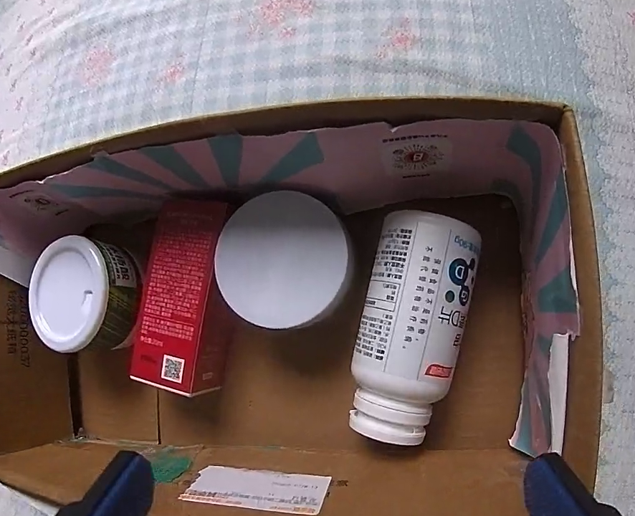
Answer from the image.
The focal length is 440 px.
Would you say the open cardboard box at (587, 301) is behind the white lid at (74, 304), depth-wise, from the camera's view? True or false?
false
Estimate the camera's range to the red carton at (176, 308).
22.1 cm
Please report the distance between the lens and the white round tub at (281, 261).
21.0 cm
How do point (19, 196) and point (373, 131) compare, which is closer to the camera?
point (373, 131)
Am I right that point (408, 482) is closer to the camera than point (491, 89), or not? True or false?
true
